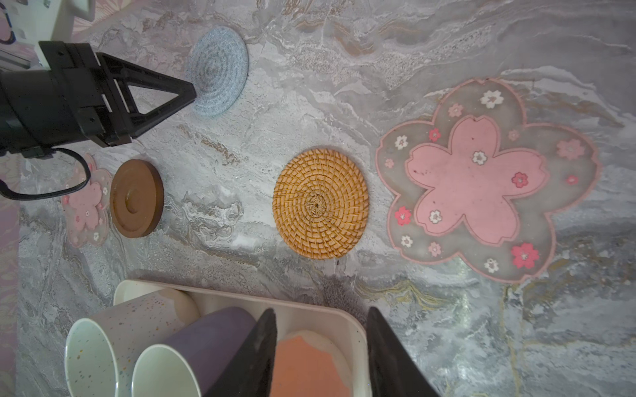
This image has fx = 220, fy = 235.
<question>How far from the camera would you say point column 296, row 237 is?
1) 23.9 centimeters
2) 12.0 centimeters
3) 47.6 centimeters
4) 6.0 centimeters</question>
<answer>1</answer>
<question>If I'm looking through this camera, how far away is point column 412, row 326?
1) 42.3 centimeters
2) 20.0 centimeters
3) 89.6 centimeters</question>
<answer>2</answer>
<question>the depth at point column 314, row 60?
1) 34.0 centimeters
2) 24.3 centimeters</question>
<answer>2</answer>
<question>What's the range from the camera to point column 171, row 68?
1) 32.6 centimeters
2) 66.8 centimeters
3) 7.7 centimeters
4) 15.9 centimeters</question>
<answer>1</answer>
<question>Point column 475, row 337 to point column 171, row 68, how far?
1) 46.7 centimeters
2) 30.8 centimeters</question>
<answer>1</answer>
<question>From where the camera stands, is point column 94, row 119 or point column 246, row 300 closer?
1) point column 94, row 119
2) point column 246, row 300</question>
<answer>1</answer>
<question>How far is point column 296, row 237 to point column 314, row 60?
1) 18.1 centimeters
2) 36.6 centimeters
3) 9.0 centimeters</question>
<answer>1</answer>
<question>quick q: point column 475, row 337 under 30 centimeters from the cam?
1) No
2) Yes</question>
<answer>2</answer>
